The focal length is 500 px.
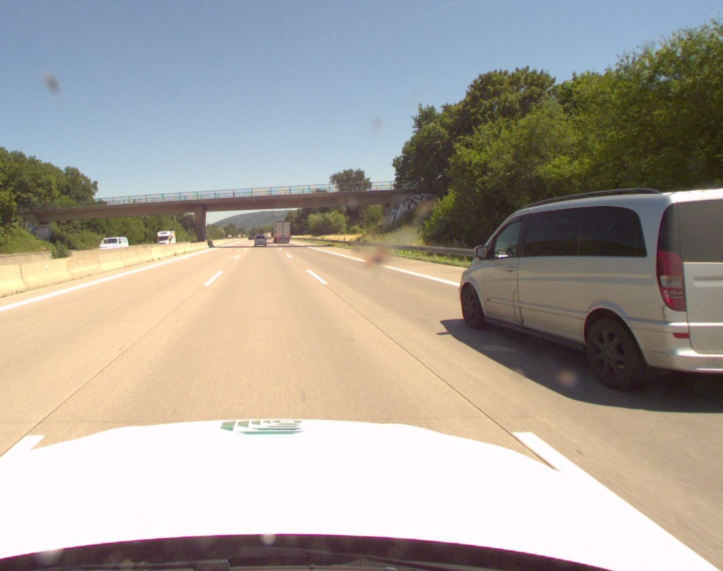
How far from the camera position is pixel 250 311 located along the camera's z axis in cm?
995

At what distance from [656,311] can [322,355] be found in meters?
3.38

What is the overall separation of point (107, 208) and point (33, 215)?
12.2 m

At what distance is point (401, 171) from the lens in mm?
72970

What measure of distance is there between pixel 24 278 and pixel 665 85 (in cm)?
2143

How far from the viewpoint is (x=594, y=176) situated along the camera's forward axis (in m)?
24.6

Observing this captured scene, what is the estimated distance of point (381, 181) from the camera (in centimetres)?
6125

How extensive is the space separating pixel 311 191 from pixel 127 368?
189 ft

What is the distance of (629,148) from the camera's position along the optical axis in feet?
68.9

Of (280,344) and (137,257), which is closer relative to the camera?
(280,344)

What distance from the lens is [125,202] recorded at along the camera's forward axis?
6222 cm

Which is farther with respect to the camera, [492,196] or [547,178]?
[492,196]

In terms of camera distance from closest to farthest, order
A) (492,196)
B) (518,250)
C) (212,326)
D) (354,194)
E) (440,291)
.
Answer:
(518,250) → (212,326) → (440,291) → (492,196) → (354,194)

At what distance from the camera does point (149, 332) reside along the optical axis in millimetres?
7506

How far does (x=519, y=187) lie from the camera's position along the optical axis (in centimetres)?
2847

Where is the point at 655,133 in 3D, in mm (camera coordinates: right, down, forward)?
(10467, -5679, 20804)

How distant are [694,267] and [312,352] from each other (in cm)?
388

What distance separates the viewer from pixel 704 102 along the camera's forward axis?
60.2ft

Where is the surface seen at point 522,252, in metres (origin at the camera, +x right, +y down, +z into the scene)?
(1.88, -0.43, 6.79)

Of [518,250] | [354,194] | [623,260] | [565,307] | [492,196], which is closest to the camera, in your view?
[623,260]

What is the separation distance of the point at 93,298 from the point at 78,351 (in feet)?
20.1

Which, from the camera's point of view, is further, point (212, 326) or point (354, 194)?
point (354, 194)

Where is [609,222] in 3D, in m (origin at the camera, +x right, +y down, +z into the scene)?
(2.33, -0.64, 5.54)
